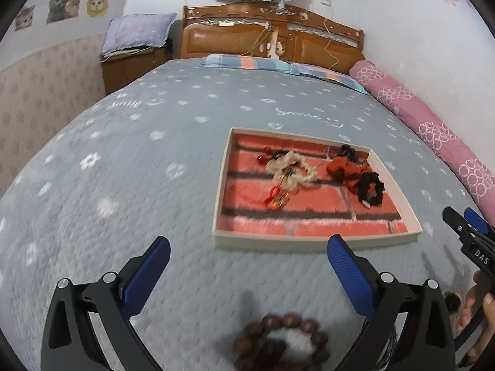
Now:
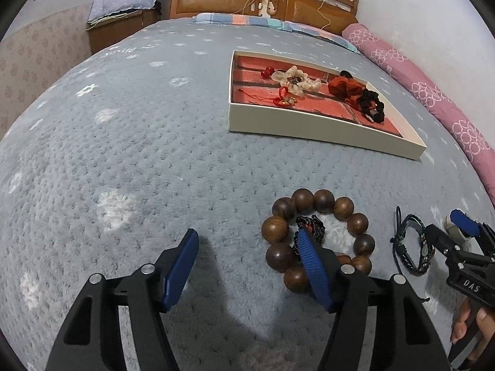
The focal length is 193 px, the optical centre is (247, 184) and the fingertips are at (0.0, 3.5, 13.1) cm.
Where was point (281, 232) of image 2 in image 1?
[247, 350]
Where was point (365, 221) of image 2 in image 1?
[324, 339]
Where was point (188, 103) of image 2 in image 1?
[181, 207]
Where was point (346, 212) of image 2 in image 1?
[309, 330]
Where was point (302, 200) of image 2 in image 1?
[270, 325]
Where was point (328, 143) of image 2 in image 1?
[312, 252]
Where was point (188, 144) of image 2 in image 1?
[179, 263]
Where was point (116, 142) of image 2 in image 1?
[118, 248]
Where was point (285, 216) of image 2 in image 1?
[252, 337]
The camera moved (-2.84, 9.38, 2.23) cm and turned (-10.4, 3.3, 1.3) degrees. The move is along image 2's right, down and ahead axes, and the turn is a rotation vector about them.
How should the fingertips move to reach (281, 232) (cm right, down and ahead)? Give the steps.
Match in image 1: (247, 350)
Lens distortion: too large to triangulate
Estimated depth ~ 12.7 cm
Right of the camera ~ 2.3 cm
Down from the camera ~ 3.3 cm
Offset = (right, down, depth) - fingertips = (2.3, 3.3, 12.7) - (0.0, 3.5, 13.1) = (2.3, -0.2, -0.4) cm
If I closed now, would that point be between the fingertips? maybe
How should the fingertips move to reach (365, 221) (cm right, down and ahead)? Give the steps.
Match in image 1: (324, 339)
Lens distortion: too large to triangulate
Estimated depth ~ 13.8 cm
Right of the camera ~ 9.9 cm
Down from the camera ~ 3.1 cm
Offset = (right, down, depth) - fingertips = (9.9, 3.1, 13.8) - (0.0, 3.5, 13.1) = (9.9, -0.4, 0.7) cm
If I closed now, would that point be between the fingertips? no
